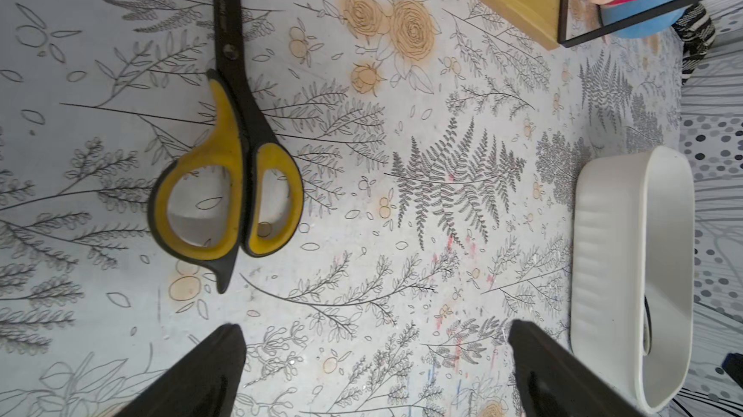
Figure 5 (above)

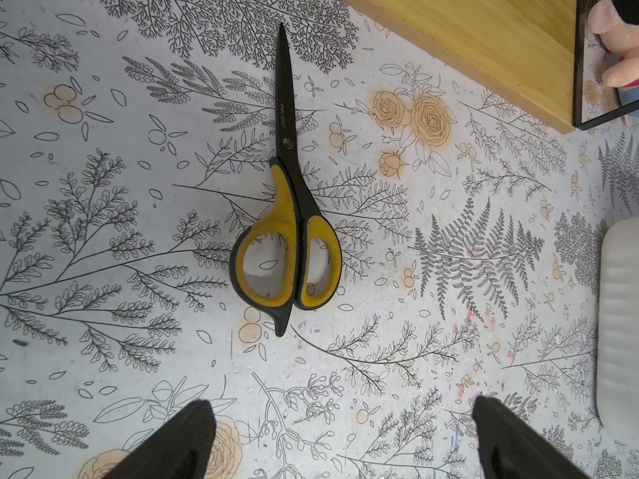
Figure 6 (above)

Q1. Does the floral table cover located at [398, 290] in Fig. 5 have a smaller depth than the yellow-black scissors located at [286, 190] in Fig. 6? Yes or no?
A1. No

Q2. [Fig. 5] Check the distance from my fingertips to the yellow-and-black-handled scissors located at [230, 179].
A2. 9.4 cm

